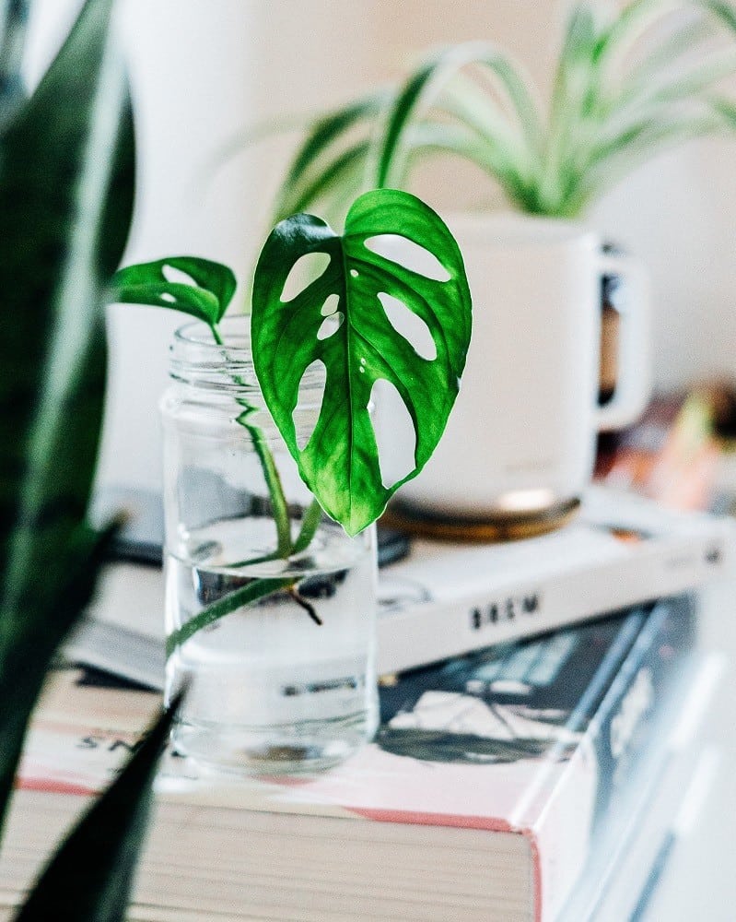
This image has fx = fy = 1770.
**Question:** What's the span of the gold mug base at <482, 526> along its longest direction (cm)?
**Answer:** Best guess, 7.0 cm.

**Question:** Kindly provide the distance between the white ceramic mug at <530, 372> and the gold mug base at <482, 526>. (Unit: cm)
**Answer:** 5.8 cm

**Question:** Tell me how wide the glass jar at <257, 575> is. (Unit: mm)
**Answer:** Just about 57 mm.

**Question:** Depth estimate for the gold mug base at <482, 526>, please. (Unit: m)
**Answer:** It's about 0.628 m away.

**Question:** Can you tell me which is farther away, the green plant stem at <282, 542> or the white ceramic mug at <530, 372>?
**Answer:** The white ceramic mug is further away.

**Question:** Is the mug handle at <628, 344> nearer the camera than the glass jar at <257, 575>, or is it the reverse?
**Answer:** Should be the glass jar.

